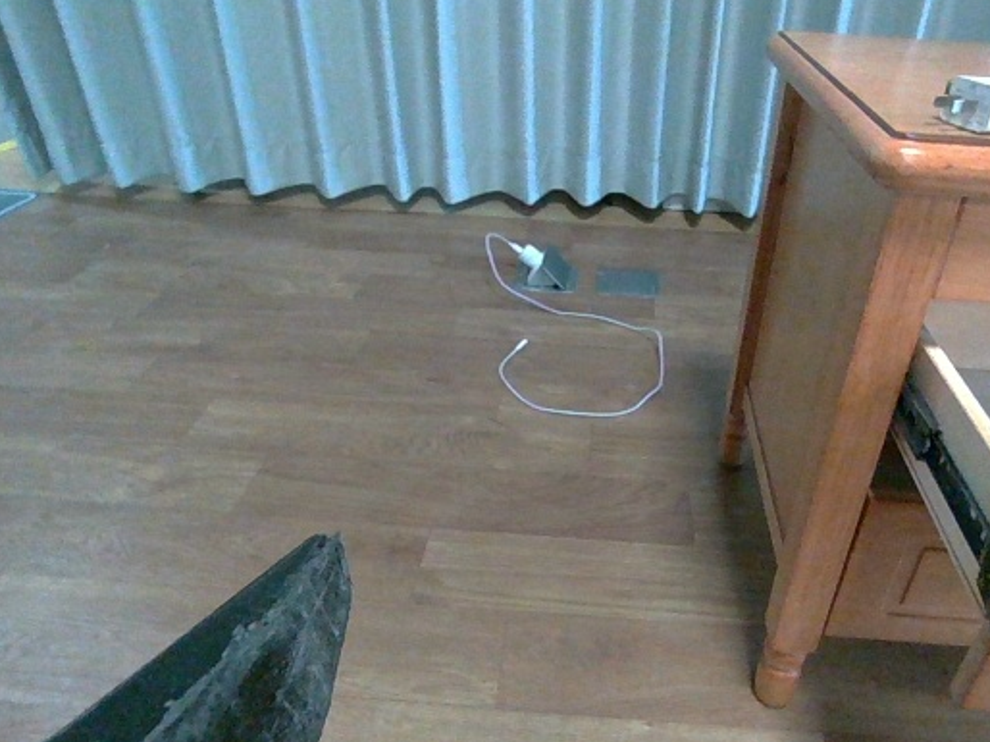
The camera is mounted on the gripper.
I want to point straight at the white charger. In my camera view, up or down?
Up.
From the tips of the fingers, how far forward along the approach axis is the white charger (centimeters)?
~34 cm.
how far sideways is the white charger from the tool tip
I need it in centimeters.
20 cm right.
